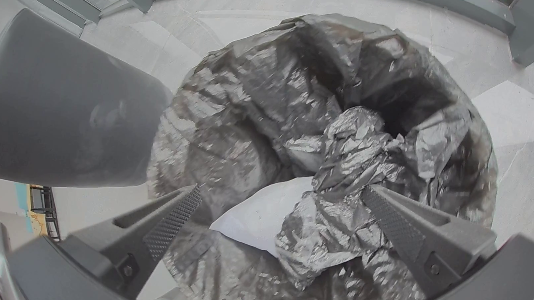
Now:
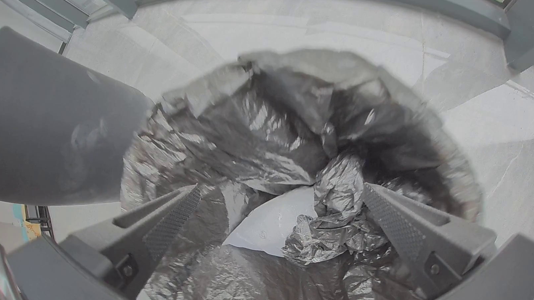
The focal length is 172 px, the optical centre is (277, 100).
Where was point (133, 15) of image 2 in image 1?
[147, 9]
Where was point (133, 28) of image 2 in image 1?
[147, 23]
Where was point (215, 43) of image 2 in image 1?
[231, 36]
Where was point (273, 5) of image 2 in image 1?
[288, 0]
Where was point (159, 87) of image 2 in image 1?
[174, 79]
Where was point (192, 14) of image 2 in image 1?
[207, 8]
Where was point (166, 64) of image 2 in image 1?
[182, 55]
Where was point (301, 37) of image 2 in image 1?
hidden
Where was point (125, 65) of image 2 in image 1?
[139, 58]
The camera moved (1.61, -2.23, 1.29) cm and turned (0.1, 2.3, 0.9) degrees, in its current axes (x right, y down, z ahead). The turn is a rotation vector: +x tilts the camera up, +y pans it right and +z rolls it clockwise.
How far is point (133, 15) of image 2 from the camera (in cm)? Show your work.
In image 1: (147, 9)
Lens distortion: too large to triangulate
Estimated depth: about 63.1 cm
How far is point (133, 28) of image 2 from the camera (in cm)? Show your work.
In image 1: (147, 23)
Lens distortion: too large to triangulate
Estimated depth: about 59.0 cm
